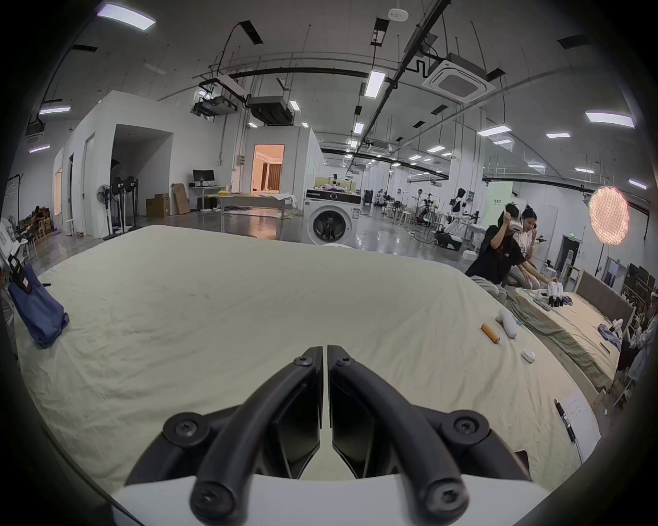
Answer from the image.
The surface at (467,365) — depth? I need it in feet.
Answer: It's 1.0 feet away.
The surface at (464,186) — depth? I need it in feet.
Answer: It's 17.6 feet away.
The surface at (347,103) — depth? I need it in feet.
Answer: It's 21.4 feet away.
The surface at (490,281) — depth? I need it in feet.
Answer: It's 4.4 feet away.
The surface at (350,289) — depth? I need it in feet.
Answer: It's 1.9 feet away.
